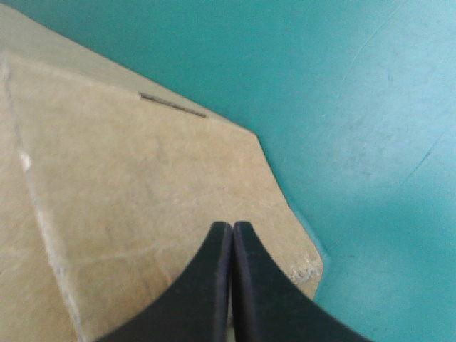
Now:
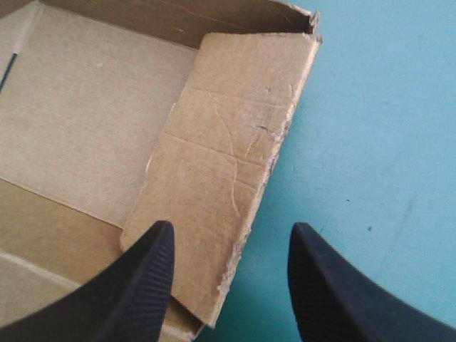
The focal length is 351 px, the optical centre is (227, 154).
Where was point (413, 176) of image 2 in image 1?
out of view
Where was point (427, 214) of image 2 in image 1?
out of view
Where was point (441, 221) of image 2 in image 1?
out of view
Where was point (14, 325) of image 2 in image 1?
on the gripper
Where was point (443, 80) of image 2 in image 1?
out of view
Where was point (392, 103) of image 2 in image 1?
out of view
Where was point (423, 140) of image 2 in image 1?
out of view
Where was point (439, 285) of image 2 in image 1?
out of view
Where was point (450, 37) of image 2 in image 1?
out of view
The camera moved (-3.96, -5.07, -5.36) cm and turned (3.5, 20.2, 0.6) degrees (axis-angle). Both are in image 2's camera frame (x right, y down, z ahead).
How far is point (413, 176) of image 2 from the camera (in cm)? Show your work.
Match in image 1: out of view, so can't triangulate
Depth ≈ 29.2 cm
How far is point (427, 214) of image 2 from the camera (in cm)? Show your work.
Match in image 1: out of view, so can't triangulate
Depth ≈ 28.7 cm
